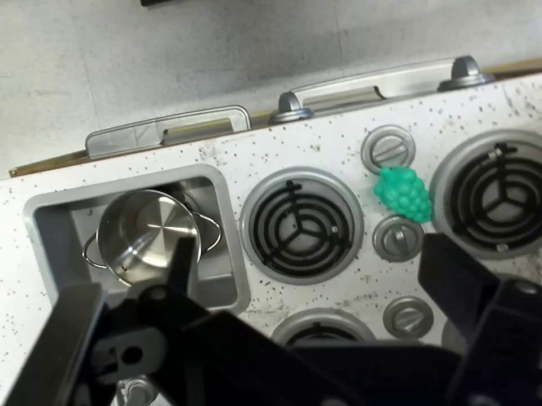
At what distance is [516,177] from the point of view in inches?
16.50

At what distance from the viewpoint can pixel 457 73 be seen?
1.542 feet

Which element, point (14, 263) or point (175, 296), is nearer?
point (175, 296)

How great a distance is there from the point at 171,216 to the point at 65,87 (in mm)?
683

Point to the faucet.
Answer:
(139,389)

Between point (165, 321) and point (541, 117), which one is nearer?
point (165, 321)

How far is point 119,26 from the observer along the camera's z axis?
0.935 metres

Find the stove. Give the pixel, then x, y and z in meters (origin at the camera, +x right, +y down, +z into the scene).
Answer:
[366, 282], at (0.105, 0.089, 0.471)

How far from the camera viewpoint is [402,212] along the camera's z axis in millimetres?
427

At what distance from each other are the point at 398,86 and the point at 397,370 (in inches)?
20.01

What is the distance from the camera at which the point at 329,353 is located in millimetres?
95

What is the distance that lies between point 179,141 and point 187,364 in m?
0.481

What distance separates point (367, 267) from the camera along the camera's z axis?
18.36 inches

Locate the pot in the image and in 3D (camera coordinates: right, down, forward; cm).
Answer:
(143, 232), at (-15.7, 3.6, 49.8)

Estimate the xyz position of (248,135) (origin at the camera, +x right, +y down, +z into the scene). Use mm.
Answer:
(-24, -72, 439)

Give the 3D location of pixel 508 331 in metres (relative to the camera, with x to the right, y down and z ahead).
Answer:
(0.052, 0.028, 0.095)

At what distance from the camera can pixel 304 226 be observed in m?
0.460

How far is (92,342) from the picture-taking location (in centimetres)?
9.3

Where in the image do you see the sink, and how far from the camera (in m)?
(229, 225), 0.462 m

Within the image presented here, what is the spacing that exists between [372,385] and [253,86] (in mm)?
931

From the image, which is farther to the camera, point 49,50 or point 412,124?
point 49,50
